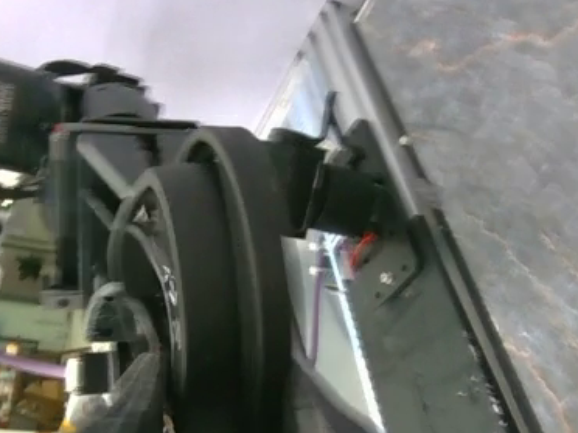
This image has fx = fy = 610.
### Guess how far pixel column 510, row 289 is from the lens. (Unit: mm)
431 mm

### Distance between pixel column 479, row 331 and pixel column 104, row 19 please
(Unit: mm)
563 mm

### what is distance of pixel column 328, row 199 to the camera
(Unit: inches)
21.2 in

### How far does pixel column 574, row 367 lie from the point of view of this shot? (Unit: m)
0.374 m

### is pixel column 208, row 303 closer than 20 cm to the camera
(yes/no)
Yes

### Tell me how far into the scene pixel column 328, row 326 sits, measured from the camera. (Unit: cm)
62.5 cm

